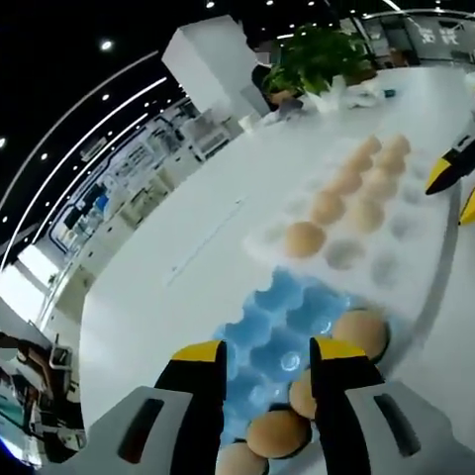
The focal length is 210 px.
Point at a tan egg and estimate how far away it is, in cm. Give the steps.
Pixel: (305, 237)
Edge pixels: (285, 239), (325, 239)
Span in the image = 325 − 285 = 40 px
True span ≈ 4.2 cm
Distance = focal length × true span / span in the image = 210 × 4.2 / 40 = 22.1 cm
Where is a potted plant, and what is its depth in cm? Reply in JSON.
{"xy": [311, 68], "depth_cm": 43.6}
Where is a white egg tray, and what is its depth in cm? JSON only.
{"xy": [386, 266], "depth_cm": 16.1}
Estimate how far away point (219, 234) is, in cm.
40.5
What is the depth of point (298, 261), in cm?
21.6
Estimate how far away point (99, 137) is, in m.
4.01
